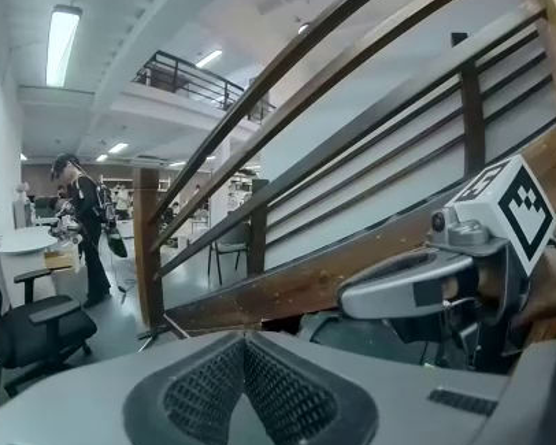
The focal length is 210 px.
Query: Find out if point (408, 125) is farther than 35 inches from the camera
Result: Yes
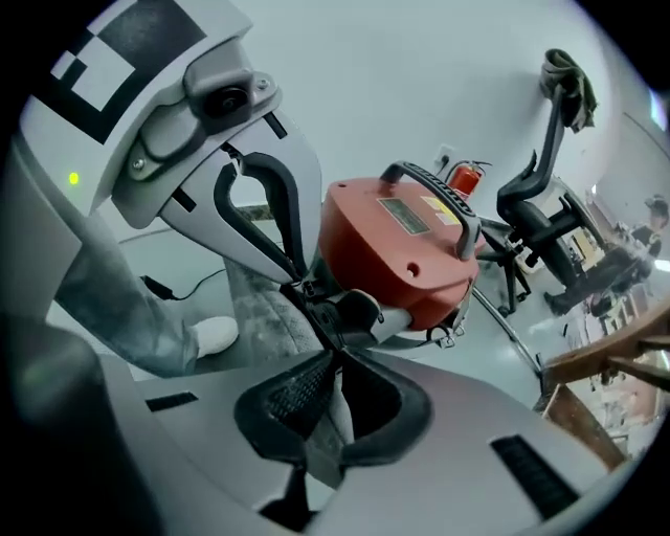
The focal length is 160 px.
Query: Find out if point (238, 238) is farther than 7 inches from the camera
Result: No
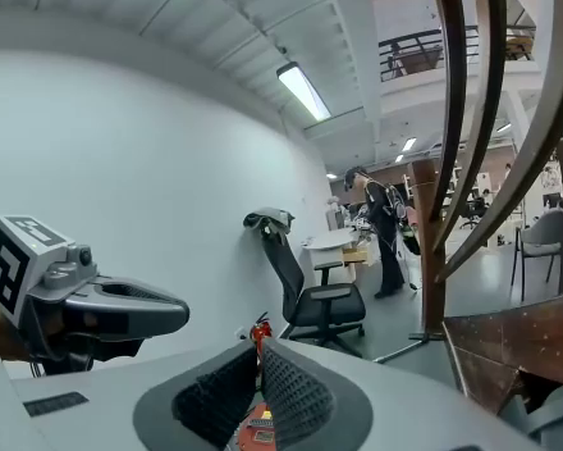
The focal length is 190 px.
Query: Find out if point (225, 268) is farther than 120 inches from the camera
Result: No
